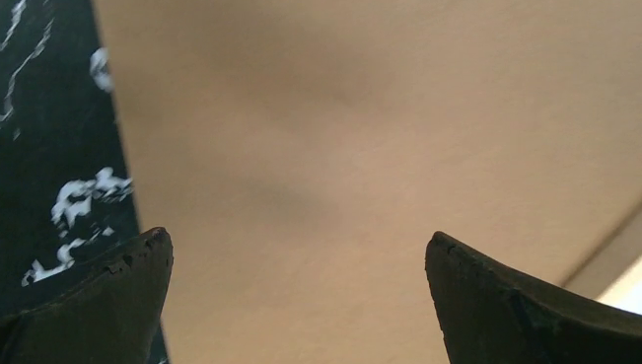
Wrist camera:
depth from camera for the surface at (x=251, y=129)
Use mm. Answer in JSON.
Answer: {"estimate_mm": 200}
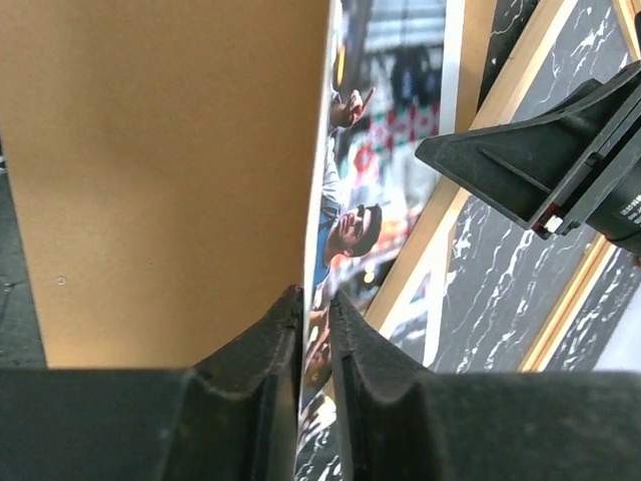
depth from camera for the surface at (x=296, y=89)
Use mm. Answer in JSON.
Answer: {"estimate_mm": 248}
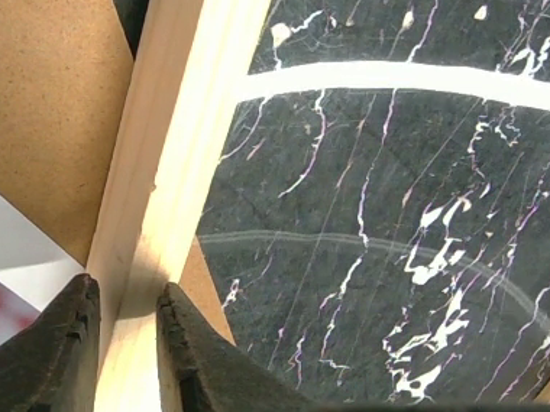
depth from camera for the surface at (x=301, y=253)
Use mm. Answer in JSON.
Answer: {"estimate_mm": 208}
